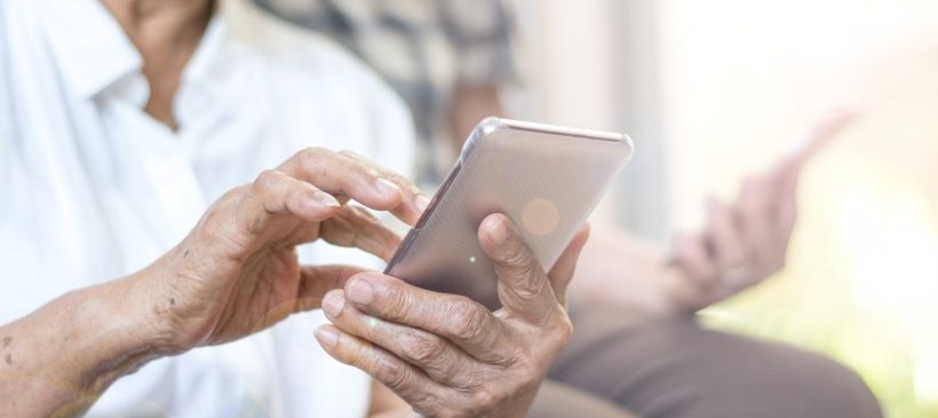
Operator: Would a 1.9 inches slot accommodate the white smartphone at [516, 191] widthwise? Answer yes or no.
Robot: no
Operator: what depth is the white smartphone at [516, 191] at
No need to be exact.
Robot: It's roughly 75 centimeters from the lens.
